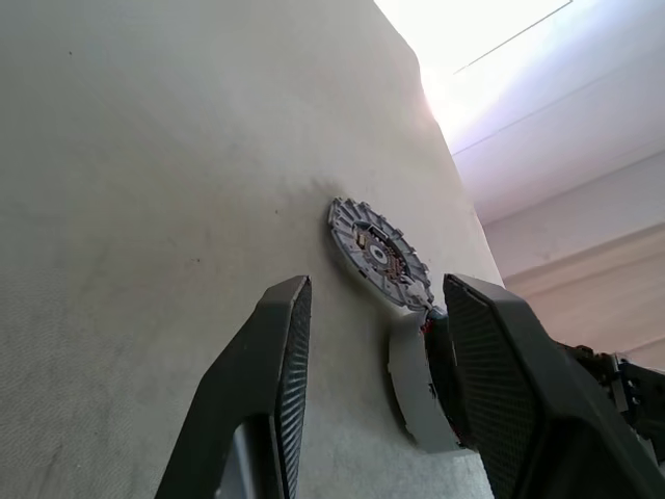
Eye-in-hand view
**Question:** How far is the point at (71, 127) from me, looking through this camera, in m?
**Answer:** 0.14 m

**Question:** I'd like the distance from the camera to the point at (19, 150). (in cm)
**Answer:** 13 cm

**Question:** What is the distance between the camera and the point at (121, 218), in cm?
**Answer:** 15 cm

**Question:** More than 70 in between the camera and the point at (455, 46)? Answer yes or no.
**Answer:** No

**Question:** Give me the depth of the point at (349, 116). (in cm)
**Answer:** 37 cm

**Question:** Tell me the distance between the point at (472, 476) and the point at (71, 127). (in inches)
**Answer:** 12 in

